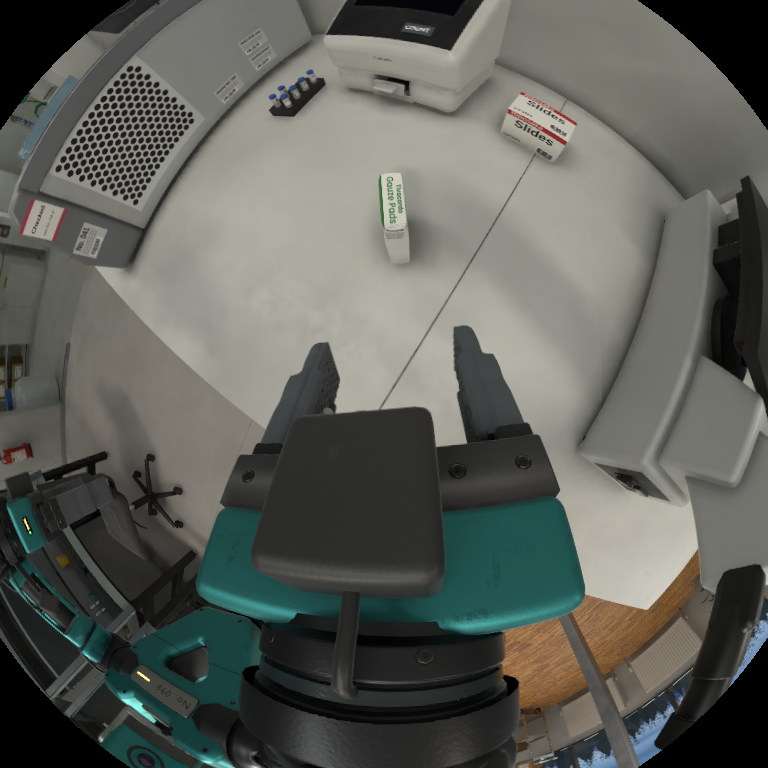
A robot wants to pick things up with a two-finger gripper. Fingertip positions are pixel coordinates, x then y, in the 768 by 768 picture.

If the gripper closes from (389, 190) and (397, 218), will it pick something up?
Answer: No

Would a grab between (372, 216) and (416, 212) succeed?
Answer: Yes

